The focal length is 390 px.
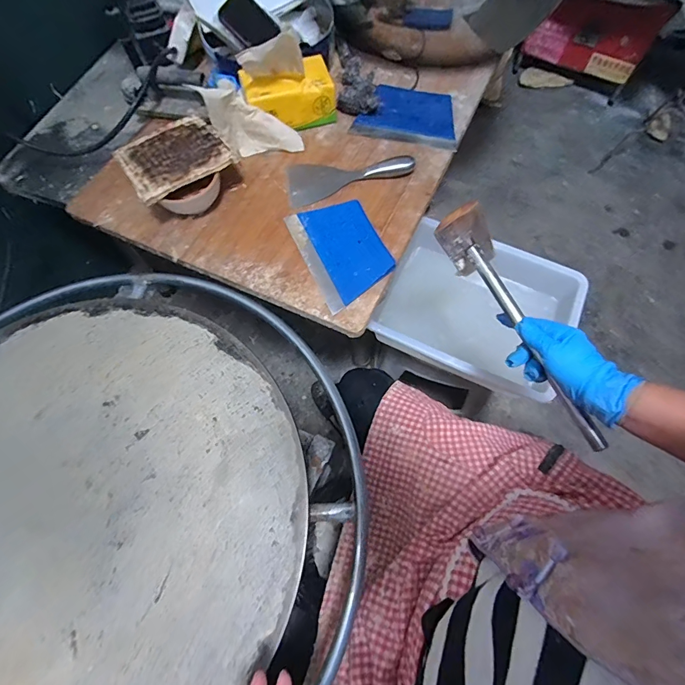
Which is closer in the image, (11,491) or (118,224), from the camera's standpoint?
(11,491)

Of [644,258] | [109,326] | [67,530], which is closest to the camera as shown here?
[67,530]

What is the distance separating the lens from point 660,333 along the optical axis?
45.25 inches

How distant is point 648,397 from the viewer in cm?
39.4

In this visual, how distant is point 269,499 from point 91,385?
0.290 meters

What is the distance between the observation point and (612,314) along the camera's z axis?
3.864ft

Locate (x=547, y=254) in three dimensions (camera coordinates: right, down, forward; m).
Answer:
(0.683, -0.294, 1.312)

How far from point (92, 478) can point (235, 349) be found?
0.767 ft

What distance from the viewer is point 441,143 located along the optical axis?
0.716 meters

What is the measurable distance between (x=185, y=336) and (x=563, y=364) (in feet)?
1.586

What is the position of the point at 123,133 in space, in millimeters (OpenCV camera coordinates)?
(-431, -411, 774)

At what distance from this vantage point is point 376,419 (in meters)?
0.600

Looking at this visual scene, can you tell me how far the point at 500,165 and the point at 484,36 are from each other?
1.536ft

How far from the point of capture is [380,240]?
2.019ft

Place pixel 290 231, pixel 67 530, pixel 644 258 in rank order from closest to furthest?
pixel 67 530 < pixel 290 231 < pixel 644 258

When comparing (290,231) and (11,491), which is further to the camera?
(290,231)

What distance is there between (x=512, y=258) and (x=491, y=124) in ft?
3.198

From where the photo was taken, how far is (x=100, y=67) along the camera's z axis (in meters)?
0.850

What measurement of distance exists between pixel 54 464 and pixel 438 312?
673 mm

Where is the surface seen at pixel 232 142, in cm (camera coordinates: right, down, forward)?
(-19.8, -36.0, 71.0)

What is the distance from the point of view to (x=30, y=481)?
0.482 metres

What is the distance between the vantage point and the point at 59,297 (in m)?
0.621

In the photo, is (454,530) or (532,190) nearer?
(454,530)
